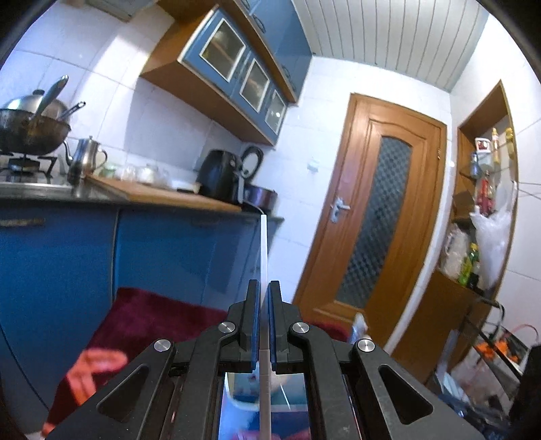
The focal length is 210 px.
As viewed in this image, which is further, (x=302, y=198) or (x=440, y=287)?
(x=302, y=198)

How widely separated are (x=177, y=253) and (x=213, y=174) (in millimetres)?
578

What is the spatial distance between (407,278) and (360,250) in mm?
436

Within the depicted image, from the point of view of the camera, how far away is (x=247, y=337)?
76 millimetres

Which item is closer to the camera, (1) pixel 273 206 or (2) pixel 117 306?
(2) pixel 117 306

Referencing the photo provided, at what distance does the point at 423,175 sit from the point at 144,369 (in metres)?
1.697

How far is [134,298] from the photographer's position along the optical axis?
1.217 feet

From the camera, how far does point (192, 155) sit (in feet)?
3.964

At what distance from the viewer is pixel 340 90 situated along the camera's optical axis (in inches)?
53.55

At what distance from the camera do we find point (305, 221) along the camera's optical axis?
1.514 metres

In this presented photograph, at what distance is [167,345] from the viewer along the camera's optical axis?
0.065 m

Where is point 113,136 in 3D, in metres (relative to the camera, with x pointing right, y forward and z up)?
(-0.692, 0.689, 0.431)

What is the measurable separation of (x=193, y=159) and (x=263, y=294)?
4.253 feet

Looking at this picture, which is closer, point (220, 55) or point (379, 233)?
point (220, 55)

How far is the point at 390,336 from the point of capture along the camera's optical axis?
1.263 m

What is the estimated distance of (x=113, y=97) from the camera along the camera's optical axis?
0.594 metres

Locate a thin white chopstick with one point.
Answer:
[264,250]

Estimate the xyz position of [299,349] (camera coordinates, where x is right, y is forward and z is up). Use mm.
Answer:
(14, 73, -47)
